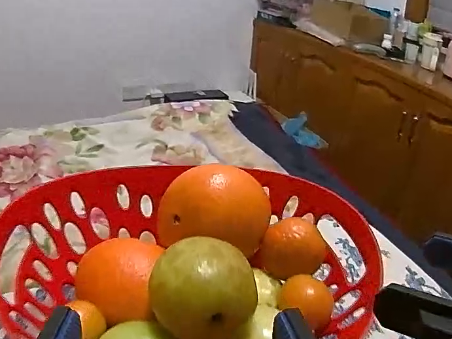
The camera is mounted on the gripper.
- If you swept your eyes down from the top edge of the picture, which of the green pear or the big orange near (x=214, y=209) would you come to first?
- the big orange
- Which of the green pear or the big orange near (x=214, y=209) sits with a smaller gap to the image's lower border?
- the green pear
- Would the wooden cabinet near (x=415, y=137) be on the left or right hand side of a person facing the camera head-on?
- left
